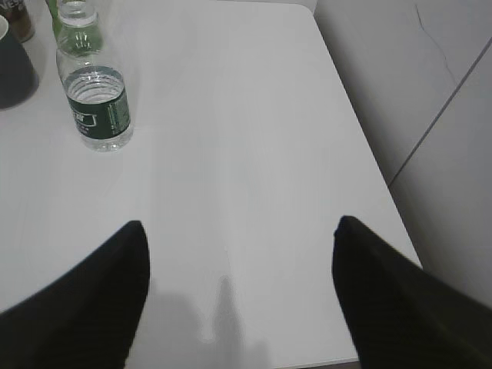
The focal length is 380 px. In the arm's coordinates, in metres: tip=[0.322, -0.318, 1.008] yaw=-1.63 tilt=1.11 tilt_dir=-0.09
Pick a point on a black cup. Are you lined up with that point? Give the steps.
Black cup: at (18, 73)
Going straight down, the gripper lands: below the picture
Gap right in the picture ≈ -0.247 m
Gap up in the picture ≈ 0.322 m
Picture right, in the arm's axes = (cos(yaw), sin(yaw)) = (cos(-1.63), sin(-1.63)) = (-0.059, -0.998)
Picture up, in the arm's axes = (-sin(yaw), cos(yaw)) = (0.998, -0.059)
Move = gap right × picture right + gap up × picture up = -0.247 × (-0.059, -0.998) + 0.322 × (0.998, -0.059) = (0.336, 0.228) m
Target = tip + move = (0.322, -0.318) + (0.336, 0.228) = (0.658, -0.090) m
Distance to move = √(0.336² + 0.228²) = 0.406 m
Lined up (within 0.02 m)? 0.406 ≥ 0.02, so no
